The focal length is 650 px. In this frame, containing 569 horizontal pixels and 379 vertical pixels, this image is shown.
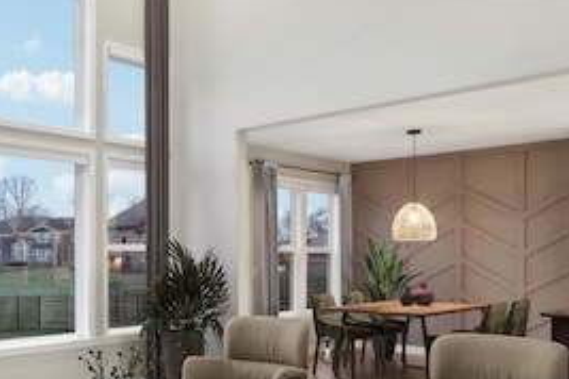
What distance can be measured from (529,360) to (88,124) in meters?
4.43

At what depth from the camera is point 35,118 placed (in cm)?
572

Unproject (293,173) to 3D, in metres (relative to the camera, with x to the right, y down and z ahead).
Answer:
(0.06, -0.18, 8.76)

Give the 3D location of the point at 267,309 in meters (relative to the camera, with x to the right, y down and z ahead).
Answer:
(-0.22, 1.43, 7.61)

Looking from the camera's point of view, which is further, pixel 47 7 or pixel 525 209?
pixel 525 209

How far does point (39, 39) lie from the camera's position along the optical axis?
5959mm

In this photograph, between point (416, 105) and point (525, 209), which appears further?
point (525, 209)

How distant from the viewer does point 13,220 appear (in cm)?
550

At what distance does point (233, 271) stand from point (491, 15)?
10.1ft

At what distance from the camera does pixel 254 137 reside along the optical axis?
23.3 ft

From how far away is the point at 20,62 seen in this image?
5.73m

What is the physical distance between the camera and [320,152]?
8592 mm

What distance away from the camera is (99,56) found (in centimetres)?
627

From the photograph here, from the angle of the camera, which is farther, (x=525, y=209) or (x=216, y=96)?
(x=525, y=209)

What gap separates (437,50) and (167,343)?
3.40 m

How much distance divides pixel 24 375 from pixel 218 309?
6.79ft

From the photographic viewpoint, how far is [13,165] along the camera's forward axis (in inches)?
218

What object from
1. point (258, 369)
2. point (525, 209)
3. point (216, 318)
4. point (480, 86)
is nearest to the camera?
point (258, 369)

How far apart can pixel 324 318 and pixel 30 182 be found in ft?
11.5

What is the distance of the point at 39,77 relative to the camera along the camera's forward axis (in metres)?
5.88

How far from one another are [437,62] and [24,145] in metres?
3.49

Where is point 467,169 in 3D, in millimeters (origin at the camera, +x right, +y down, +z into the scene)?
(2236, -203, 8872)

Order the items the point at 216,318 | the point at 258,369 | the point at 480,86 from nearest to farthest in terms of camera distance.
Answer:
the point at 258,369
the point at 480,86
the point at 216,318
